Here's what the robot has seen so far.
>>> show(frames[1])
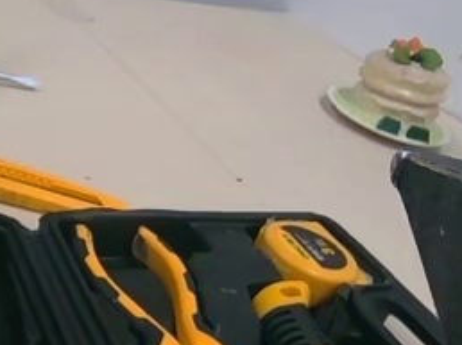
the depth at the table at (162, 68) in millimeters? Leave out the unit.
656
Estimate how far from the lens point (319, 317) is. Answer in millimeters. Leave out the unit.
364
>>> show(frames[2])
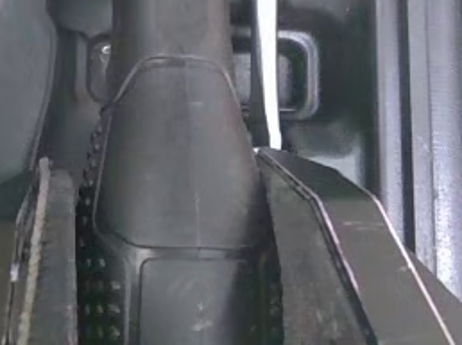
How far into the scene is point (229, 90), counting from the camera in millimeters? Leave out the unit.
89
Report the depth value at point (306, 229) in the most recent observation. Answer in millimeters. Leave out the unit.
77
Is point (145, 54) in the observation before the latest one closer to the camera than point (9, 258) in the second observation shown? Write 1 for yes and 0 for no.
0
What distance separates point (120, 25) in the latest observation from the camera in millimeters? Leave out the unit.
90
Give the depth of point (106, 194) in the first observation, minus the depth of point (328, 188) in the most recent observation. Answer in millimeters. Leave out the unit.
350
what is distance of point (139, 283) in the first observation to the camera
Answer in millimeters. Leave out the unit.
332
